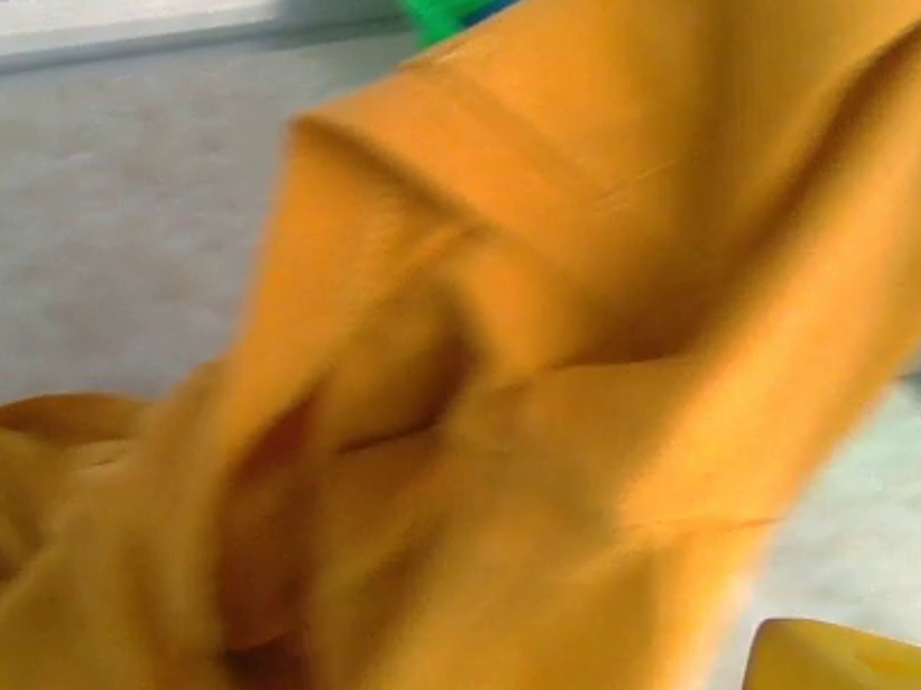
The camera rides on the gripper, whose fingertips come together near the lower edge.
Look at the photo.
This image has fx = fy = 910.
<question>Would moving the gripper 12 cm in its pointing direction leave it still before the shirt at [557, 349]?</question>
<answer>No.</answer>
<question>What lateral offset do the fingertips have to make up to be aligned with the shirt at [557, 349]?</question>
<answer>Looks like 3.4 cm right.</answer>
